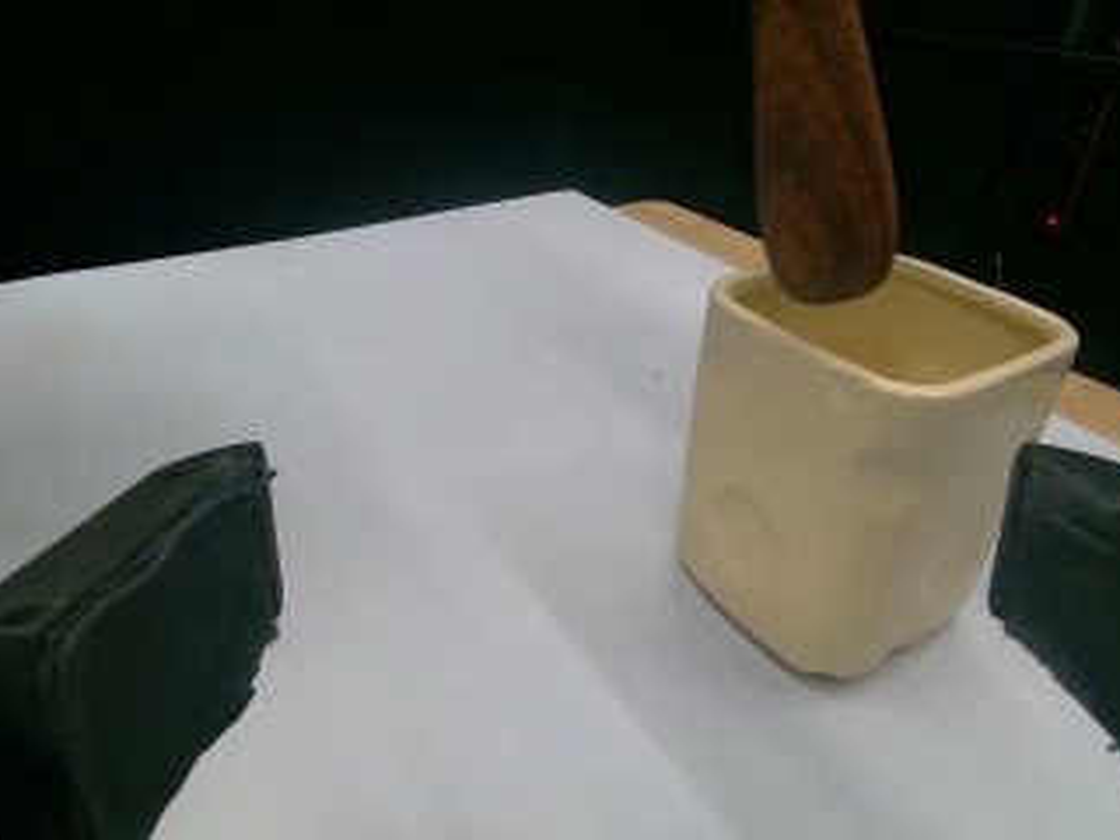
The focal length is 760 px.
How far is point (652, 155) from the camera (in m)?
1.178
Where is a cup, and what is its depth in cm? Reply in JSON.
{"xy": [876, 397], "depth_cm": 18.2}
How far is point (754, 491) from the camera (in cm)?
22.5
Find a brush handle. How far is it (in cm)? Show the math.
Pixel: (824, 183)
Edges: (758, 155), (887, 143)
Apparent size = √((887 - 758)² + (155 - 143)²) = 130 px
Physical size ≈ 2.9 cm
Distance = focal length × physical size / apparent size = 760 × 2.9 / 130 = 17.0 cm
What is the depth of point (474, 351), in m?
0.420
